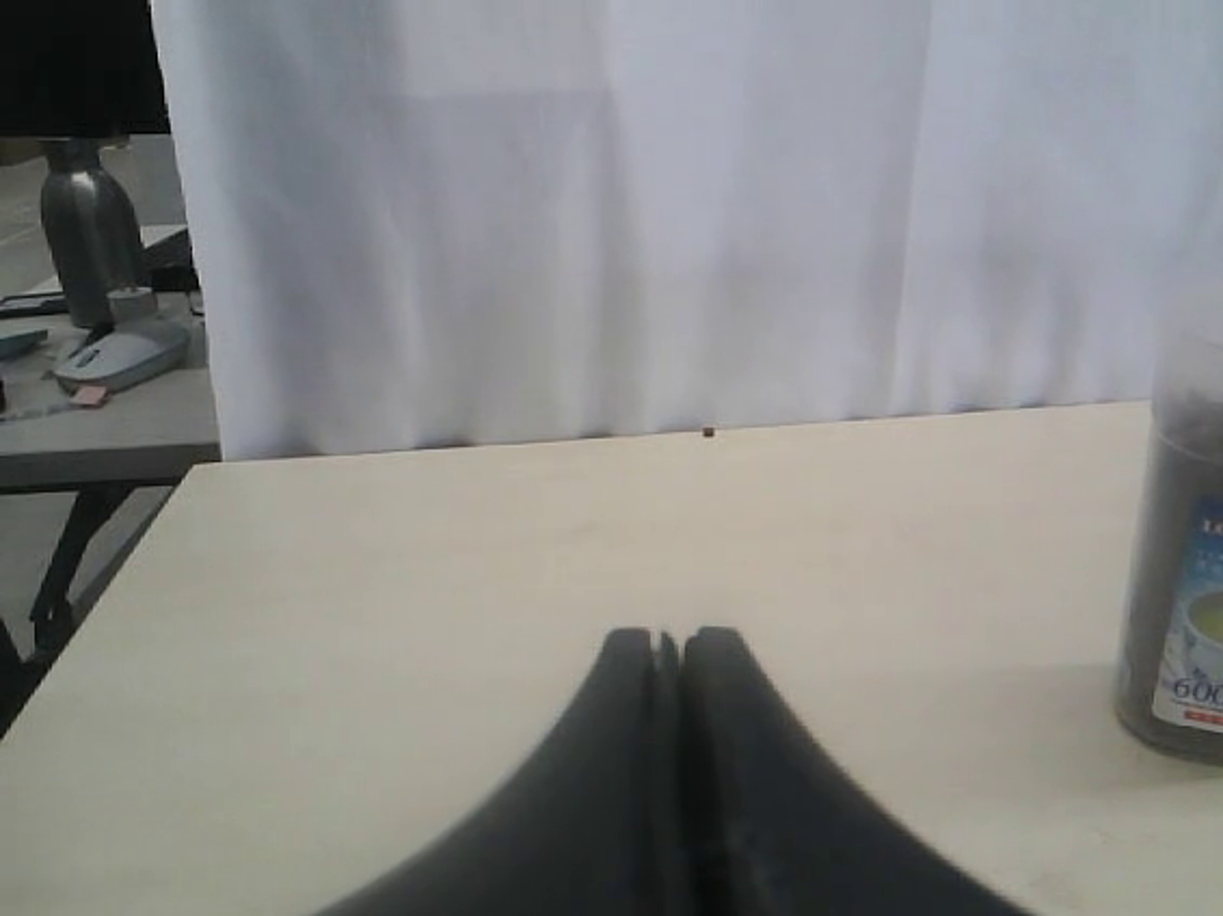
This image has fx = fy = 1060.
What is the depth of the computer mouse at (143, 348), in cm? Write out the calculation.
True span ≈ 11.5 cm
Edges: (64, 384), (186, 329)
Span in pixels = √((186 - 64)² + (384 - 329)²) = 134 px
Distance from the camera = focal length · true span / span in pixels = 1060 · 11.5 / 134 = 91.0 cm
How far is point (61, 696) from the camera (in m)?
0.468
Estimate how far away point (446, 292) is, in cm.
63.4
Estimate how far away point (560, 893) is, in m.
0.064
